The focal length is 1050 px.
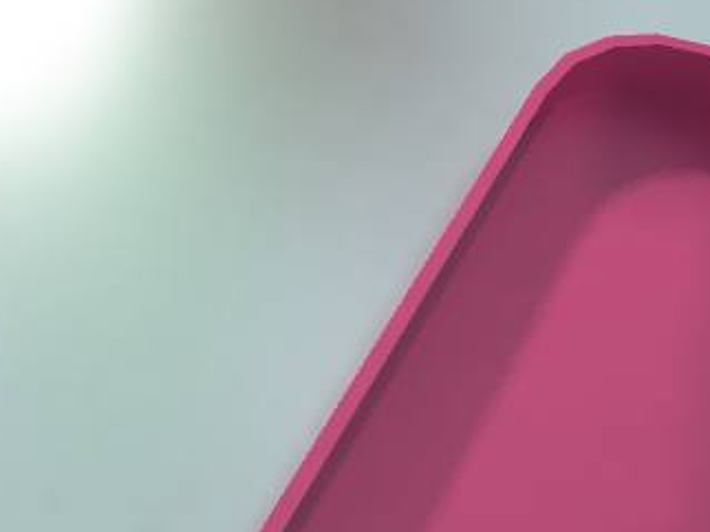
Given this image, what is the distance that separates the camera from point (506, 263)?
0.25 m

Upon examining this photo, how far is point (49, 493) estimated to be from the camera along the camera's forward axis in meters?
0.20

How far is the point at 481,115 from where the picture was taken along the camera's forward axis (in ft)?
0.92

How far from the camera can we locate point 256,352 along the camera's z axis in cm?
23.0

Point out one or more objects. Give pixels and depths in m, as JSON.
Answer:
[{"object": "tray", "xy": [664, 506], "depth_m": 0.233}]

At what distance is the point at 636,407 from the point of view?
244 mm

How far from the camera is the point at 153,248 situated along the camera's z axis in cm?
23.6
